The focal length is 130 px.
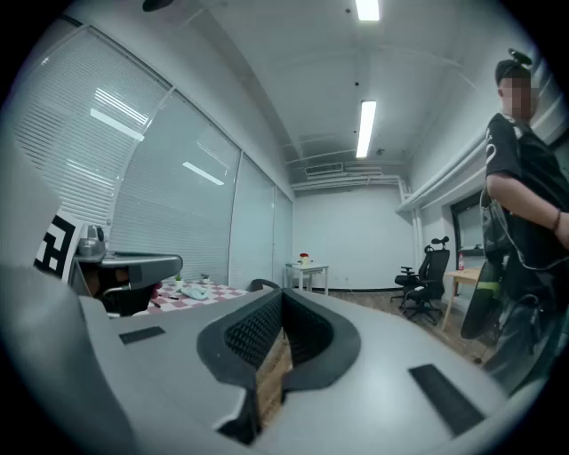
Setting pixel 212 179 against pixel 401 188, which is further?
pixel 401 188

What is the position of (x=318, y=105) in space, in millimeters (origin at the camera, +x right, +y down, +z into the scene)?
(543, -1977, 1746)

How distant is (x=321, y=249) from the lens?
3206 millimetres

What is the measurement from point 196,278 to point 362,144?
113.30 inches

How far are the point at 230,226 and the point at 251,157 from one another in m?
1.048

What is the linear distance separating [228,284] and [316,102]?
2879mm

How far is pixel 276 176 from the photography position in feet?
8.613

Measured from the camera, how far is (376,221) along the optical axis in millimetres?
2940

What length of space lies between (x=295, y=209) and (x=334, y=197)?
109.5 centimetres

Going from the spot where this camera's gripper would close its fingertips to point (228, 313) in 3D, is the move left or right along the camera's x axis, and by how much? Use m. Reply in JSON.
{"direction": "left", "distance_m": 0.026}

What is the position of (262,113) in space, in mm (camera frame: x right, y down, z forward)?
(-417, -2028, 2003)

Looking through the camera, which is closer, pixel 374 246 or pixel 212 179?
pixel 212 179

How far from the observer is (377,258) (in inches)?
108.74

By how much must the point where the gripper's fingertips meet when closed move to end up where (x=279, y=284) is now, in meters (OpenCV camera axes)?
(-0.111, 1.100, 2.353)

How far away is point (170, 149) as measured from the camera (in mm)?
765

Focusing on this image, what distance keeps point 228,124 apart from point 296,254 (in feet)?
9.747

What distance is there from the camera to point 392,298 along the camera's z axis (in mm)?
2034

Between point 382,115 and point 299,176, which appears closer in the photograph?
point 382,115

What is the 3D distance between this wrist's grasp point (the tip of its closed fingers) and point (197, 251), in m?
1.186

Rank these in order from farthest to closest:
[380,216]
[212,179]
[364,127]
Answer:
[380,216]
[364,127]
[212,179]

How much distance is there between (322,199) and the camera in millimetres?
3499

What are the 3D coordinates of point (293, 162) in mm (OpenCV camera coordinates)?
(204, -1590, 3203)

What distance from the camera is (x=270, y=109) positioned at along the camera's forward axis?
6.335 feet

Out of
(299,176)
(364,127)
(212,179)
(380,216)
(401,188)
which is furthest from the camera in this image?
(299,176)

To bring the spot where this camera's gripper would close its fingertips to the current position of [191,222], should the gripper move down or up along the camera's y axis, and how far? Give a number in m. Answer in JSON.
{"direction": "up", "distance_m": 0.074}

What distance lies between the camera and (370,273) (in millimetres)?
2742

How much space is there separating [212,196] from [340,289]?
3.151 meters
